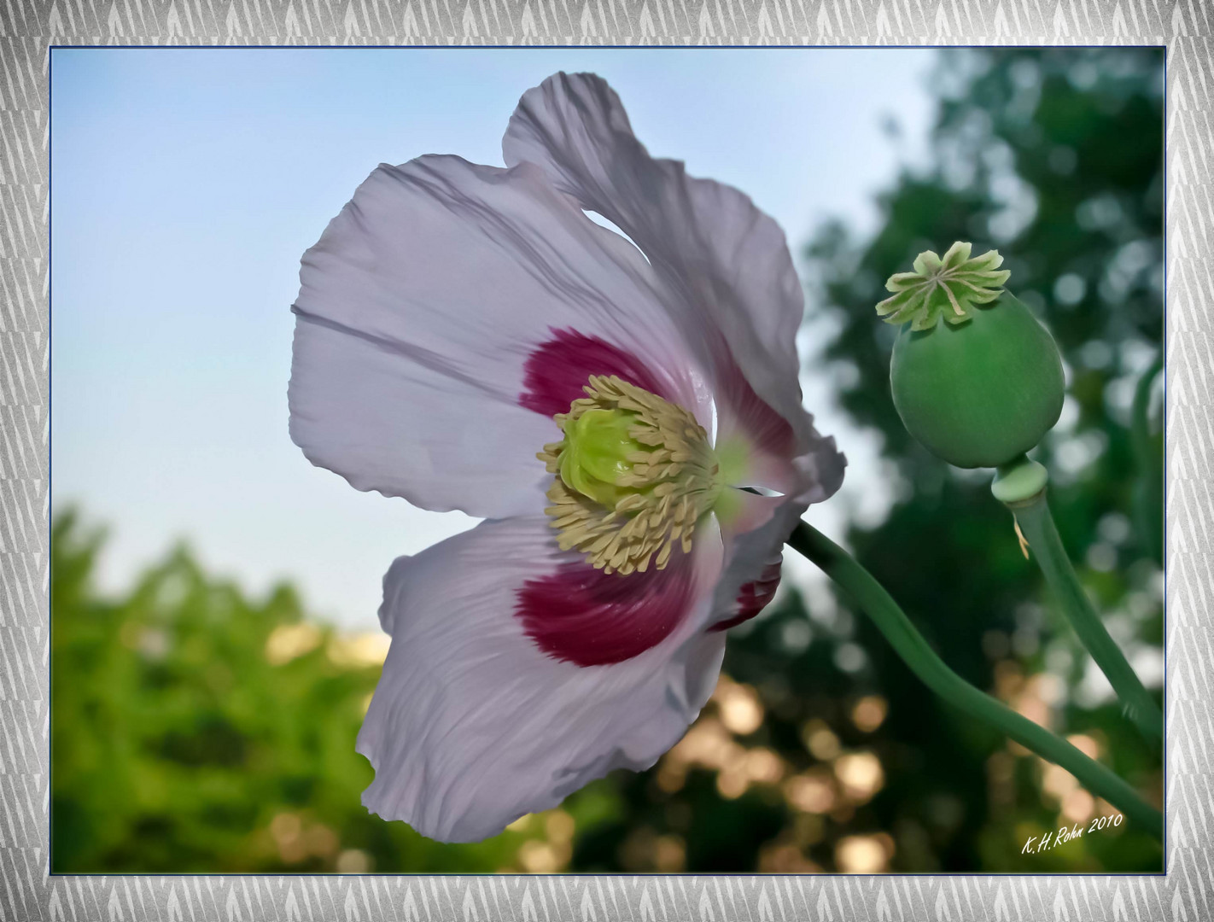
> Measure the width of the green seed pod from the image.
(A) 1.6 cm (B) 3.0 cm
(B)
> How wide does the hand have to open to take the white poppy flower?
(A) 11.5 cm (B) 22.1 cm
(A)
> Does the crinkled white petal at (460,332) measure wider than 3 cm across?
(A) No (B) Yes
(B)
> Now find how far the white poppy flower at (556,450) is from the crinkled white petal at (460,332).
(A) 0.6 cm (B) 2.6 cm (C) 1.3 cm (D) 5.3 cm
(B)
